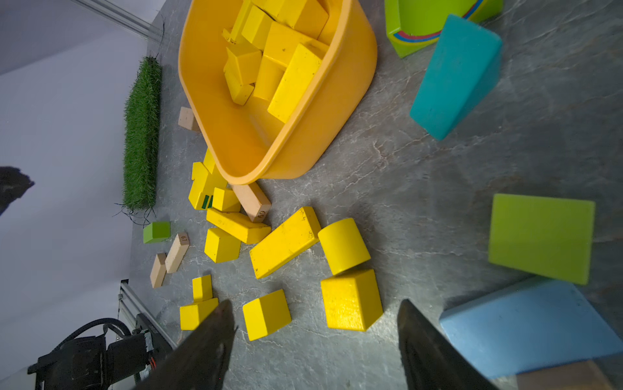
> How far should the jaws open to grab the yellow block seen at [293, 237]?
I'd say 32 mm.
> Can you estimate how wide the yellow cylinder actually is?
I'd put it at 29 mm.
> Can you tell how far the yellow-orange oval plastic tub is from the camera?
I'd say 235 mm.
